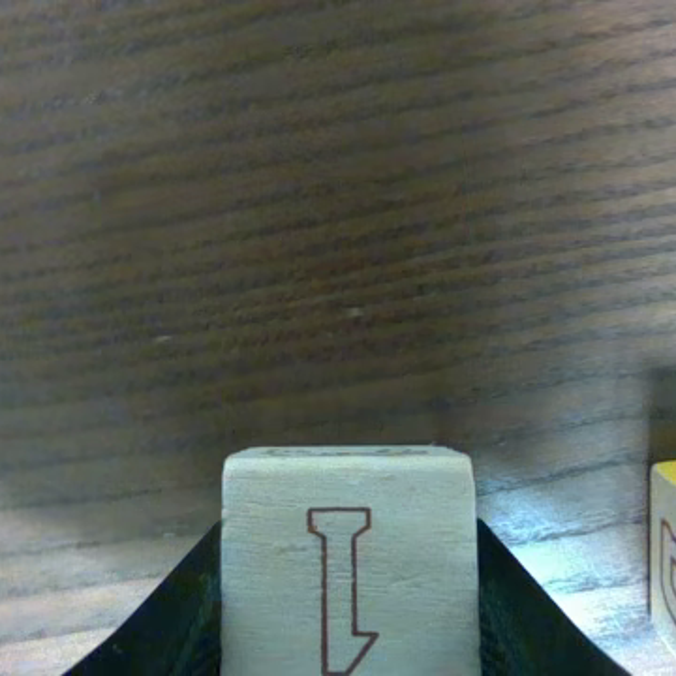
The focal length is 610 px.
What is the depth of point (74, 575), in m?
0.106
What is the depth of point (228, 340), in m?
0.098
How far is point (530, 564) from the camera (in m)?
0.106
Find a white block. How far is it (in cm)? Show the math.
Pixel: (348, 519)
Edge pixels: (222, 561), (476, 561)
Apparent size = 476 − 222 = 254 px
Actual size ≈ 3.1 cm
Depth = focal length × actual size / apparent size = 610 × 3.1 / 254 = 7.4 cm
